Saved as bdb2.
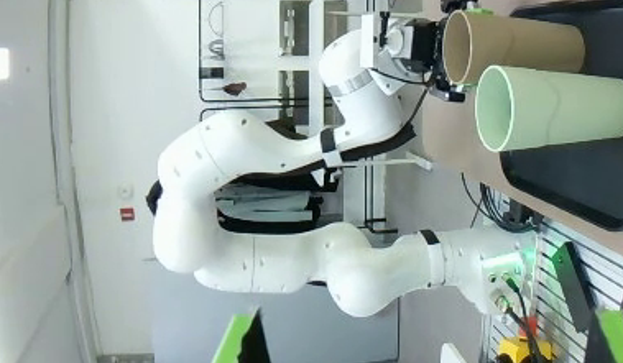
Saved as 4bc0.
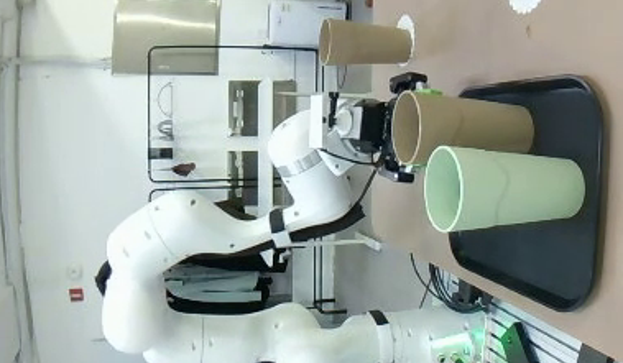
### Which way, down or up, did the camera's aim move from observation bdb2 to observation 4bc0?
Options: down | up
up

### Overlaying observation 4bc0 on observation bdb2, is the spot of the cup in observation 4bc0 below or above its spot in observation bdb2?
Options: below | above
below

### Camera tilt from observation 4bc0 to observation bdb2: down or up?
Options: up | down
down

